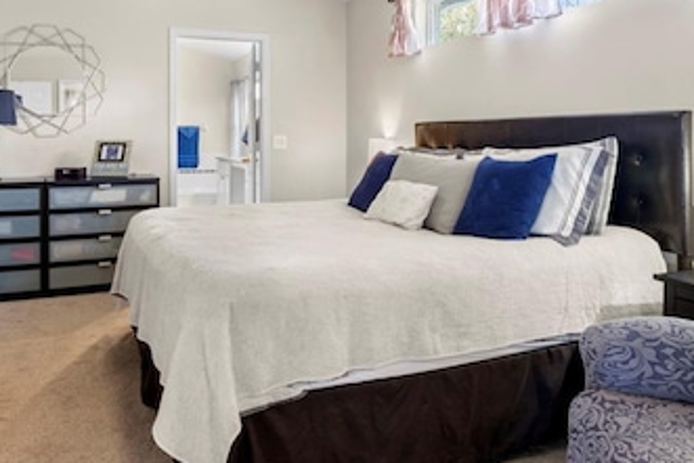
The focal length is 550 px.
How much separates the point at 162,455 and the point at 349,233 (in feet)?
3.75

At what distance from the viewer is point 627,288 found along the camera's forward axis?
2341 millimetres

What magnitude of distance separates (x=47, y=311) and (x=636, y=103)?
373 centimetres

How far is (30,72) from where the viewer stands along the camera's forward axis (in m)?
4.08

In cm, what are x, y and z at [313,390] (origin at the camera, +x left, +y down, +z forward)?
(12, 47, 177)

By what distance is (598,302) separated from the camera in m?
2.27

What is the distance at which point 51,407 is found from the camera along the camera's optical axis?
7.92 ft

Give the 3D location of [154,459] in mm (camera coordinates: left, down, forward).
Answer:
(712, 808, 2078)

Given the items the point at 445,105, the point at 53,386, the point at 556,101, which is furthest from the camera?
the point at 445,105

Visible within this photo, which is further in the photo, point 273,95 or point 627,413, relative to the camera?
point 273,95

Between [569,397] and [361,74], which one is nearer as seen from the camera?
[569,397]

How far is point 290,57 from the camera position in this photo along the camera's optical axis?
5024 mm

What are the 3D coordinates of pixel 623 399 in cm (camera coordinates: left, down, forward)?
(-67, 40, 151)

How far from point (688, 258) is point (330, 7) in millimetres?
3812

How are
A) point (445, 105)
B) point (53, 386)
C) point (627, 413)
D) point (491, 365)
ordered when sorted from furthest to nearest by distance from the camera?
point (445, 105)
point (53, 386)
point (491, 365)
point (627, 413)

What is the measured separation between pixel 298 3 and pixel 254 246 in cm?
357

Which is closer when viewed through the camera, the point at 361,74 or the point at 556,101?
the point at 556,101

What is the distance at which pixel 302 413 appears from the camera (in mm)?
1757

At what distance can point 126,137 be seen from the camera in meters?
4.50

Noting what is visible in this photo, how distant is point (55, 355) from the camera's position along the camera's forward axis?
9.70 feet

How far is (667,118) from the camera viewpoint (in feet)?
8.23

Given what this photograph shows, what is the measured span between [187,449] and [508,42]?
113 inches

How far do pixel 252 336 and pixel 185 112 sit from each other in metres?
6.27
